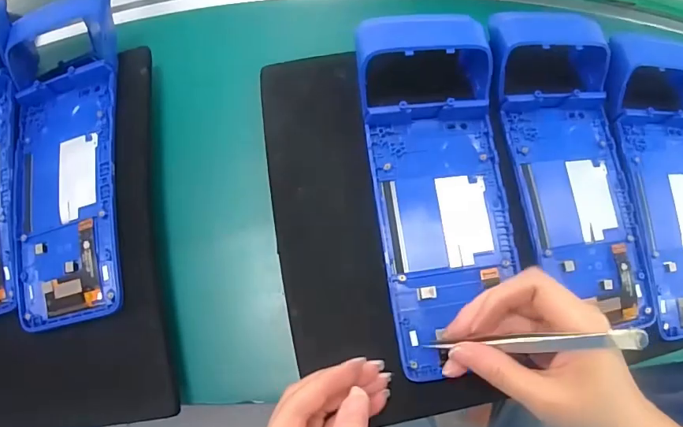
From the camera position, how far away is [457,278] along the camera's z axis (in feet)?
0.911

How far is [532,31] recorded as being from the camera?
0.285 m

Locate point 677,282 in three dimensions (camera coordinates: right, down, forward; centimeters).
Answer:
(22.9, 4.0, 27.3)

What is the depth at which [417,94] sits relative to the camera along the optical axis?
0.331 meters

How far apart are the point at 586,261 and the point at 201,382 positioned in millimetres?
255

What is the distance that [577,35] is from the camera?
28.4 centimetres

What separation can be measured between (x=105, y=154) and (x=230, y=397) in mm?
171

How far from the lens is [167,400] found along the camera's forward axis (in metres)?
0.256

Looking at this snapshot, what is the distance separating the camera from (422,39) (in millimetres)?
279

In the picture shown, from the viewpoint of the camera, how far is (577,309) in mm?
211

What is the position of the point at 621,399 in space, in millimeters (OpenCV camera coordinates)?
(141, 92, 202)

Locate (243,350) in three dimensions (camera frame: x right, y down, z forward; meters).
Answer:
(-0.060, 0.079, 0.278)

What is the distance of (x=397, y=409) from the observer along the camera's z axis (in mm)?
279

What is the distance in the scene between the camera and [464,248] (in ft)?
0.932
